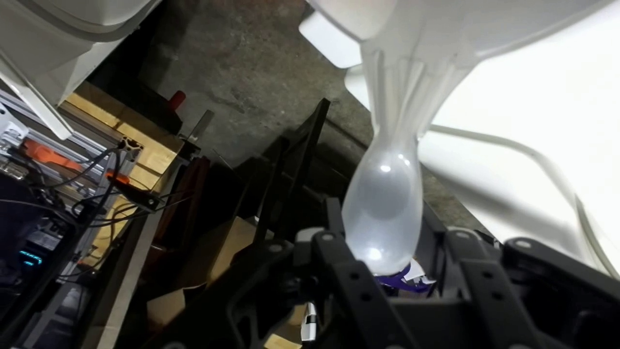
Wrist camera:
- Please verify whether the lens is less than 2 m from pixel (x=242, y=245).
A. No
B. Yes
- B.
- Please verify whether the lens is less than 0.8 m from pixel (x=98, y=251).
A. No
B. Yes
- A.
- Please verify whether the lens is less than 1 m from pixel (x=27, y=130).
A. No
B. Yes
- B.
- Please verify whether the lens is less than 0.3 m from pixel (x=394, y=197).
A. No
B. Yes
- B.
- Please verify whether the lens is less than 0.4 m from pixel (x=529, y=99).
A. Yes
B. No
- A.
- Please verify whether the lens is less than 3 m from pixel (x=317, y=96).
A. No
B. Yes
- B.
